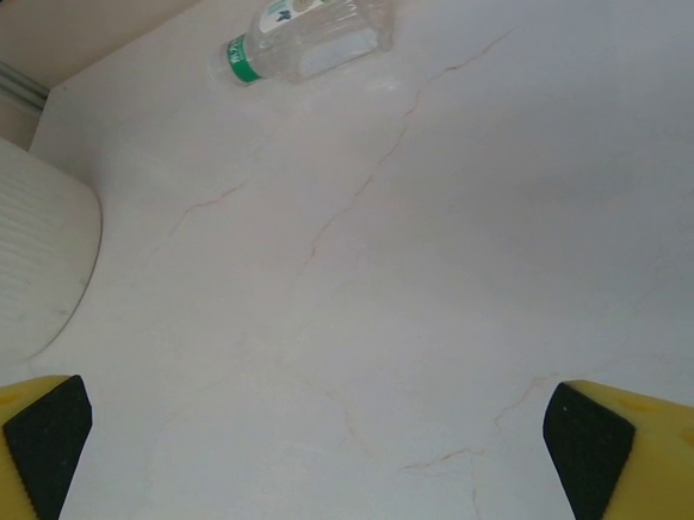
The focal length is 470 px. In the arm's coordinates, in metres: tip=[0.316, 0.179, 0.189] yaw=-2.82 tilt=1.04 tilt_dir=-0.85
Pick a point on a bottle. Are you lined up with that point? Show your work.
Bottle: at (332, 22)
Going straight down, the gripper lands at: (512, 436)
Error right in the picture ≈ -0.070 m
Error up in the picture ≈ 0.283 m
Picture right, in the arm's axes = (cos(yaw), sin(yaw)) = (cos(-2.82), sin(-2.82)) = (-0.949, -0.316)
Picture up, in the arm's axes = (-sin(yaw), cos(yaw)) = (0.316, -0.949)
Move = error right × picture right + error up × picture up = -0.070 × (-0.949, -0.316) + 0.283 × (0.316, -0.949) = (0.156, -0.246) m
Goal = tip + move = (0.316, 0.179) + (0.156, -0.246) = (0.472, -0.067) m
Length of the move = √(0.156² + (-0.246)²) = 0.291 m
Lined up (within 0.02 m)? 0.291 ≥ 0.02, so no
